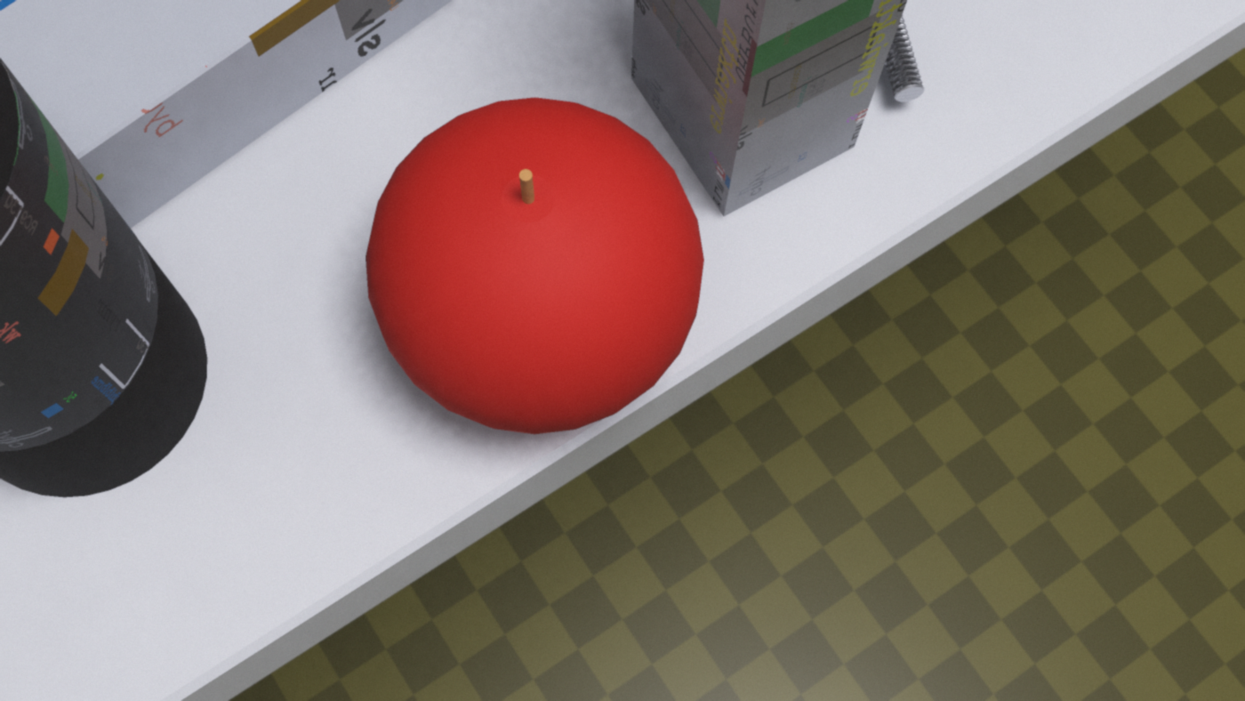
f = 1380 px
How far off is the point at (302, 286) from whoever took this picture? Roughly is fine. about 34cm
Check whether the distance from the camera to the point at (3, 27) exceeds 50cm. no
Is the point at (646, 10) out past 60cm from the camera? no
